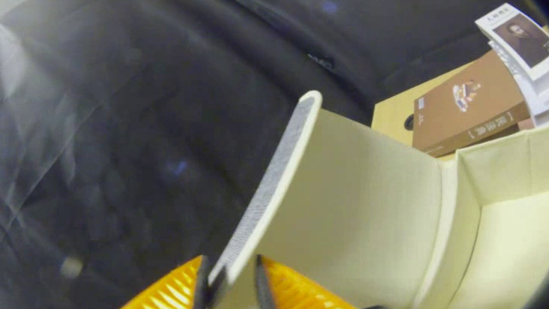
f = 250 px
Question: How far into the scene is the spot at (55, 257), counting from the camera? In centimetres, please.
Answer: 29.3 cm.

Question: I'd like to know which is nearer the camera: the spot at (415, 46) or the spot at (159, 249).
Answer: The spot at (159, 249).

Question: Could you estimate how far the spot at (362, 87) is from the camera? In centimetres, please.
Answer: 89.9 cm.

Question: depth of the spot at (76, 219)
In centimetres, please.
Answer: 34.5 cm.

